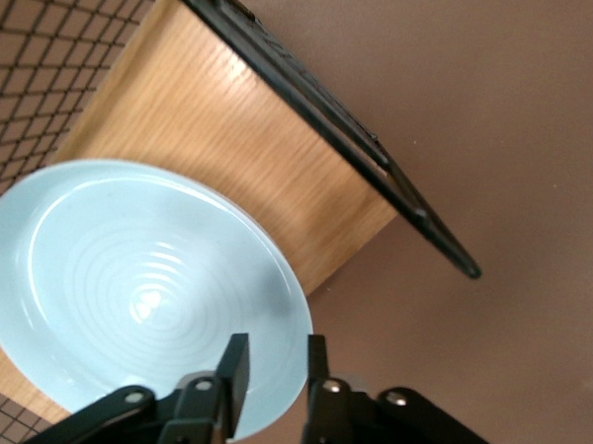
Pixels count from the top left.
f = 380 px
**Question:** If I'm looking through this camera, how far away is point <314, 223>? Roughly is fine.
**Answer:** 21 centimeters

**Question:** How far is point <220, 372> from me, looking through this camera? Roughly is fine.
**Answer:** 13 centimeters

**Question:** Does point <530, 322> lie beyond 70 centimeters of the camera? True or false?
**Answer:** false

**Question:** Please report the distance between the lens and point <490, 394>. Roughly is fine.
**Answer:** 43 centimeters

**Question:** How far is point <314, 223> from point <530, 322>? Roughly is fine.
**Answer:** 32 centimeters

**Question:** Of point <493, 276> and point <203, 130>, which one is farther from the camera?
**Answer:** point <493, 276>

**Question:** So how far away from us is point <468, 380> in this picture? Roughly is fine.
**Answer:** 43 centimeters

